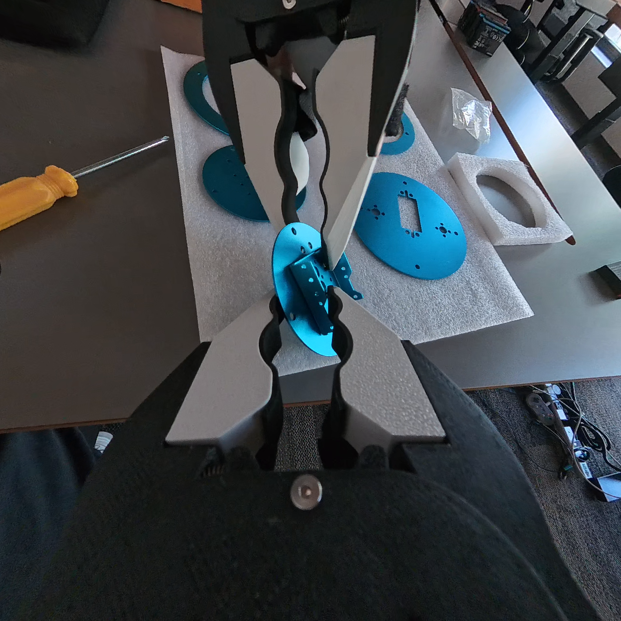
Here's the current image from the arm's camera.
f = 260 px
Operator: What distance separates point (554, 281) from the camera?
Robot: 27.2 cm
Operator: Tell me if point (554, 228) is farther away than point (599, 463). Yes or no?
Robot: no
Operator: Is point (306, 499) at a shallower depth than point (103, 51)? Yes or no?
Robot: yes
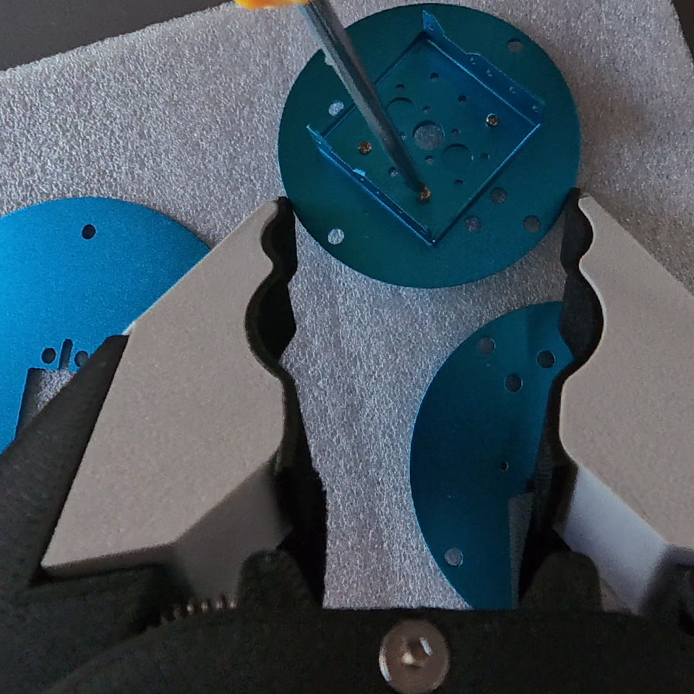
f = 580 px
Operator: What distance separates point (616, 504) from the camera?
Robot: 6.6 cm
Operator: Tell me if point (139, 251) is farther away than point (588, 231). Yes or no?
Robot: yes
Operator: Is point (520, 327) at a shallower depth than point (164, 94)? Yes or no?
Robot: yes
